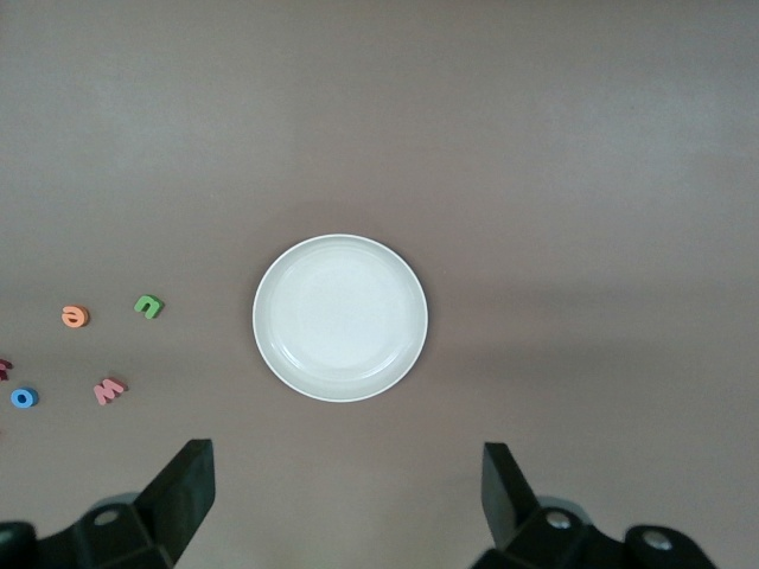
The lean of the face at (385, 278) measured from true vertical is 71°.
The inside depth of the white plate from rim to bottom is 0.018m.
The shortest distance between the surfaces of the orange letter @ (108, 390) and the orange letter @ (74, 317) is 0.068m.
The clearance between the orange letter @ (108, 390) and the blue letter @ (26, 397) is 0.066m.
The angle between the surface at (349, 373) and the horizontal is 14°.
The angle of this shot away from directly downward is 11°.
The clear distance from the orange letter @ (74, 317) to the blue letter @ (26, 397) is 0.098m.
